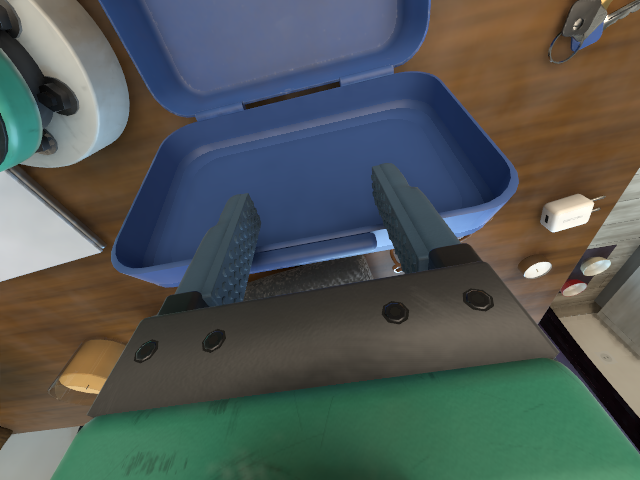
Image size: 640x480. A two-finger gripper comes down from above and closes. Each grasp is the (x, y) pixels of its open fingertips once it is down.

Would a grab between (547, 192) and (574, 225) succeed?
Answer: Yes

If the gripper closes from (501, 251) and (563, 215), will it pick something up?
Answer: No

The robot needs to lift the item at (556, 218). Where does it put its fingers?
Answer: [[534, 227], [591, 191]]

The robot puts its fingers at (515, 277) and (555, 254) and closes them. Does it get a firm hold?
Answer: Yes

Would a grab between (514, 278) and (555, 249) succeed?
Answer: Yes

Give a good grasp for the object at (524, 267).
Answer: [[513, 274], [552, 253]]

